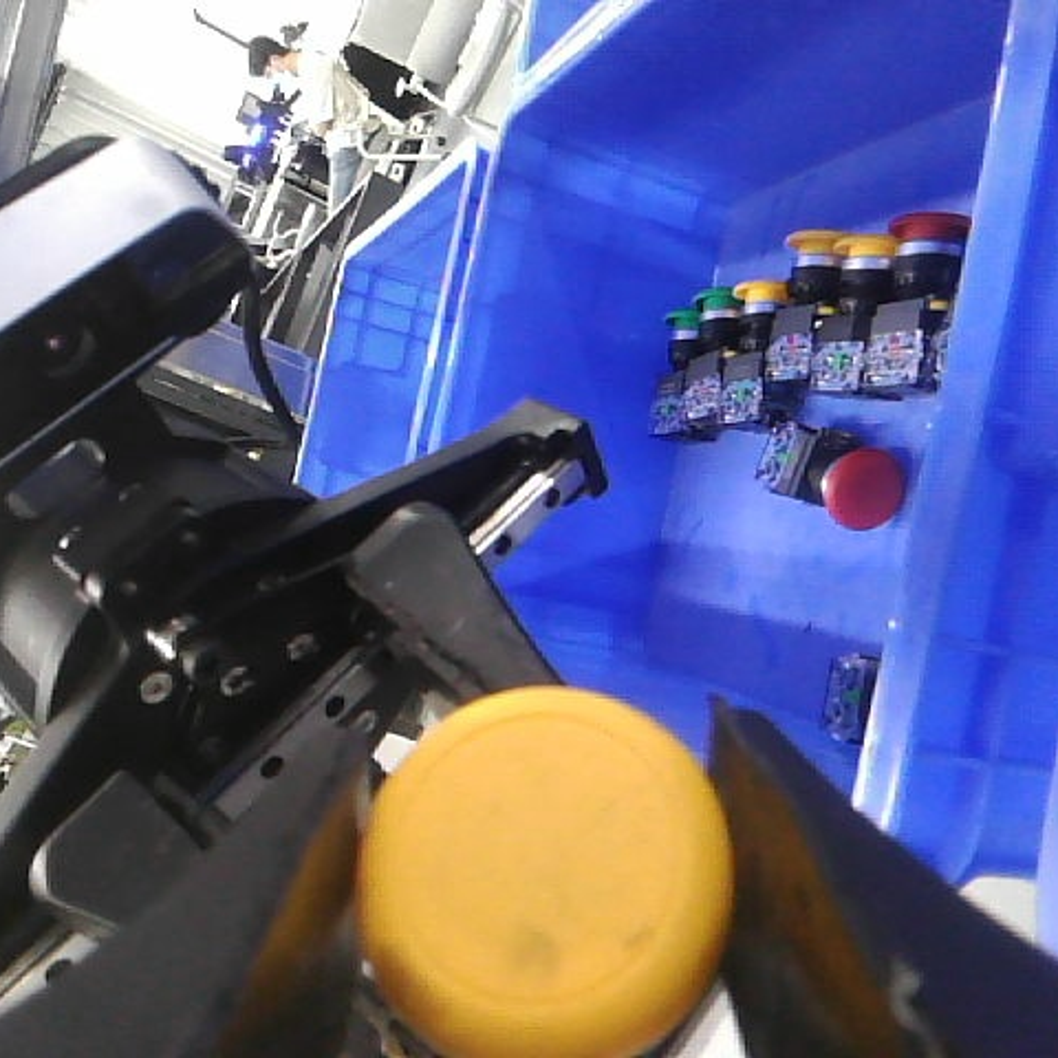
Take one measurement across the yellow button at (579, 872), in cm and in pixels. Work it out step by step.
Real span ~ 3.3 cm
Edges: (360, 872), (730, 872)
Apparent span = 730 - 360 = 370 px
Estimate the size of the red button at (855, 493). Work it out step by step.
Real span ~ 3.8 cm
Edges: (826, 508), (903, 469)
Apparent span = sqrt((903 - 826)**2 + (508 - 469)**2) = 86 px
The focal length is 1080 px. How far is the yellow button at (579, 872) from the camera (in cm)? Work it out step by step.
Depth = focal length * real span / apparent span = 1080 * 3.3 / 370 = 9.6 cm
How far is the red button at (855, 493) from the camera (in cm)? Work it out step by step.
Depth = focal length * real span / apparent span = 1080 * 3.8 / 86 = 47.7 cm
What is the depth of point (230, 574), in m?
0.183
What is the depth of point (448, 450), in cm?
21.3
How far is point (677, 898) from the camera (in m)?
0.095
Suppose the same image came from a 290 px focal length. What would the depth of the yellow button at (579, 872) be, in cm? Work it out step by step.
Depth = focal length * real span / apparent span = 290 * 3.3 / 370 = 2.6 cm
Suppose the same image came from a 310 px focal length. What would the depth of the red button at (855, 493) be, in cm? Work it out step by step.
Depth = focal length * real span / apparent span = 310 * 3.8 / 86 = 13.7 cm
